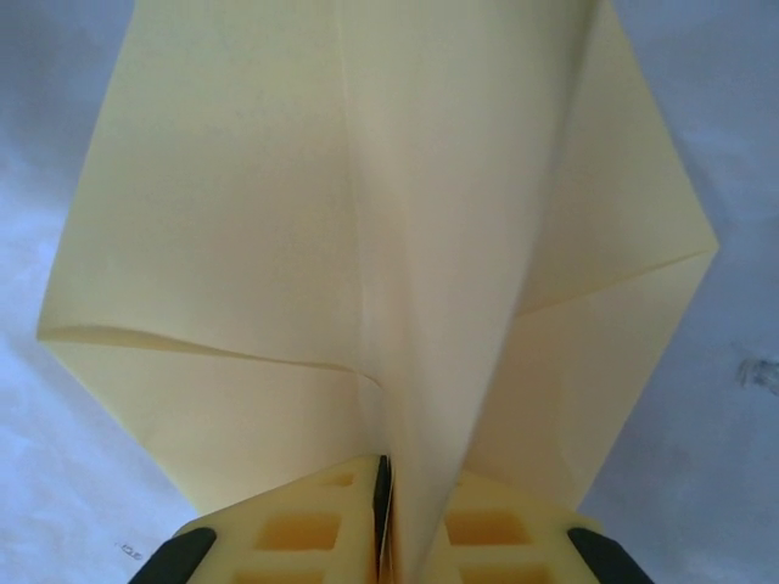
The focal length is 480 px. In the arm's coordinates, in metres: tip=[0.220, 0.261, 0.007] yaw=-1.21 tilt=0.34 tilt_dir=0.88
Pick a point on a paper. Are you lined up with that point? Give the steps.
Paper: pixel (309, 230)
Where the gripper would land: (392, 478)
Error right in the image ≈ -0.015 m
Error up in the image ≈ 0.048 m
Image right, in the arm's axes = (cos(yaw), sin(yaw)) = (cos(-1.21), sin(-1.21)) = (0.353, -0.936)
Image up, in the arm's axes = (-sin(yaw), cos(yaw)) = (0.936, 0.353)
Move = error right × image right + error up × image up = -0.015 × (0.353, -0.936) + 0.048 × (0.936, 0.353) = (0.040, 0.031) m
Target = tip + move = (0.220, 0.261) + (0.040, 0.031) = (0.260, 0.292) m
Length of the move = √(0.040² + 0.031²) = 0.051 m
Lined up (within 0.02 m)? 0.051 ≥ 0.02, so no
